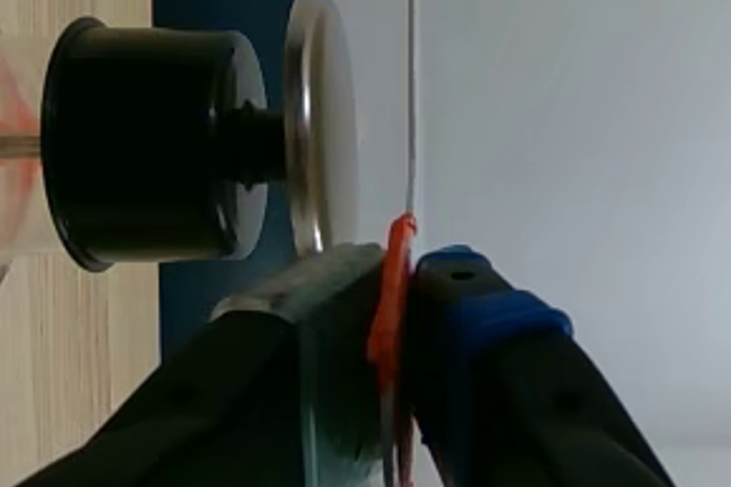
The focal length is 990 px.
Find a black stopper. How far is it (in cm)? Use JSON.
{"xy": [160, 132], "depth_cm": 13.9}
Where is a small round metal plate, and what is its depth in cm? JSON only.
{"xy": [321, 119], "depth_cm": 13.6}
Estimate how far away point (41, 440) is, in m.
0.393
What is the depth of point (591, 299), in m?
1.888
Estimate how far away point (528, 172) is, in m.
1.531
